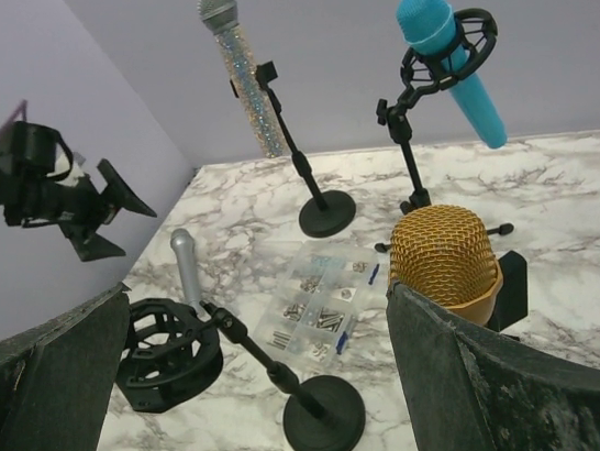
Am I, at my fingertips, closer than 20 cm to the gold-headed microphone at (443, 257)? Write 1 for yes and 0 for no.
1

